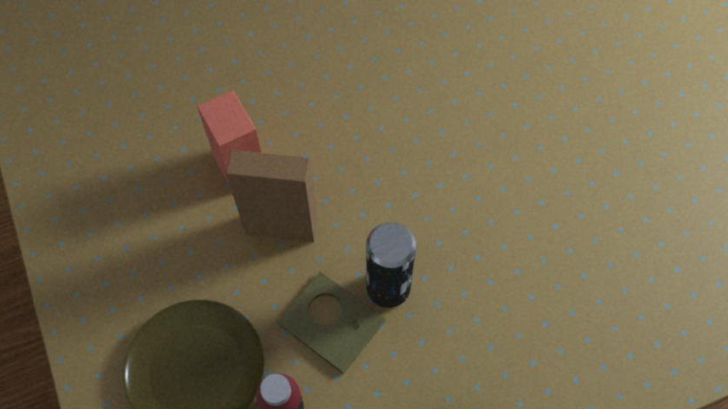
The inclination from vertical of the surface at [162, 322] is 64 degrees.
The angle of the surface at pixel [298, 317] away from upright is 90 degrees.
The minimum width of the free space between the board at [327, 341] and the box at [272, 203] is 42 millimeters.
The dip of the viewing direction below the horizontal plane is 63 degrees.
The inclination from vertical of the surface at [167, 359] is 90 degrees.
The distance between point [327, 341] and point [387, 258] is 151 millimeters.
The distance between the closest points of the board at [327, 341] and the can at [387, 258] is 9 millimeters.
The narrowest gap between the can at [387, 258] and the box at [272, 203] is 83 millimeters.
